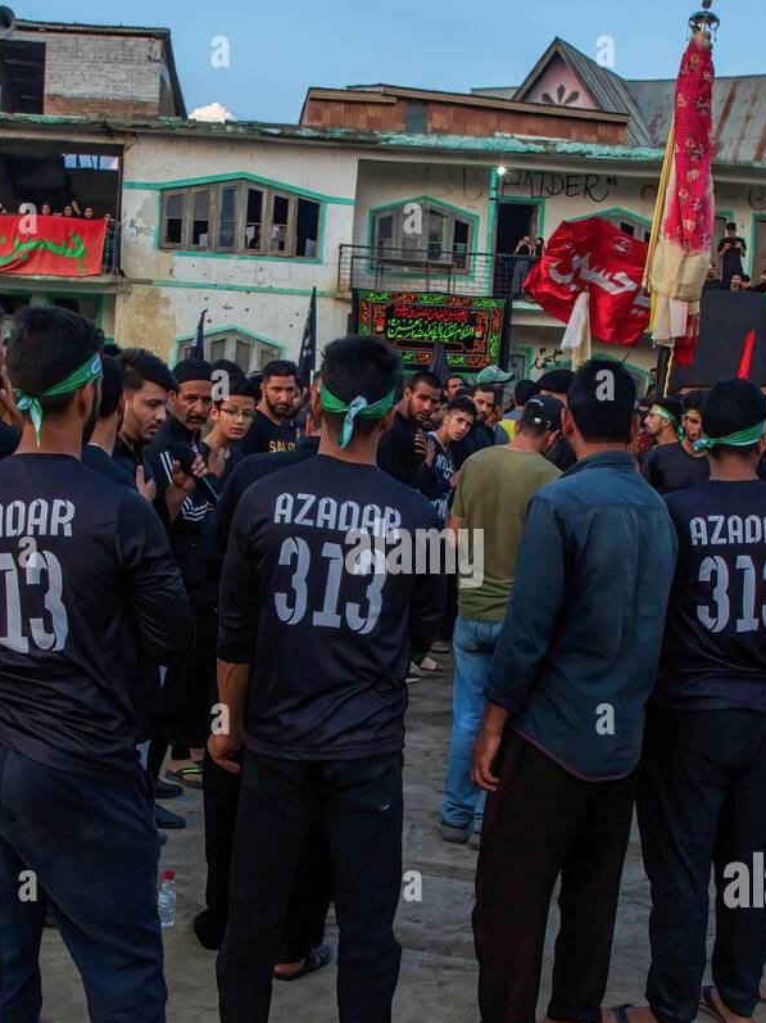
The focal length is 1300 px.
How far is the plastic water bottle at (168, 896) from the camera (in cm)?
515.2
